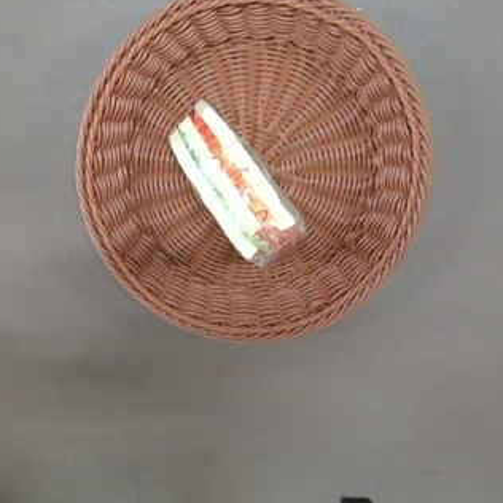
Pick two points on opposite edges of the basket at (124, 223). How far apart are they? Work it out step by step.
Actual size ≈ 29.0 cm
Opposite edges: (77, 159), (430, 159)
Size in pixels = 430 − 77 = 353 px
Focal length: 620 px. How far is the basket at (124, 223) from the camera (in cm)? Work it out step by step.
Depth = focal length × actual size / size in pixels = 620 × 29.0 / 353 = 50.9 cm
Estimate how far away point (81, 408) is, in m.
0.646
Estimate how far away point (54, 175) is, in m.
0.572
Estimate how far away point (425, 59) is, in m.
0.530
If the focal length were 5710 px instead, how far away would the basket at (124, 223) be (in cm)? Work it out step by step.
Depth = focal length × actual size / size in pixels = 5710 × 29.0 / 353 = 469.1 cm
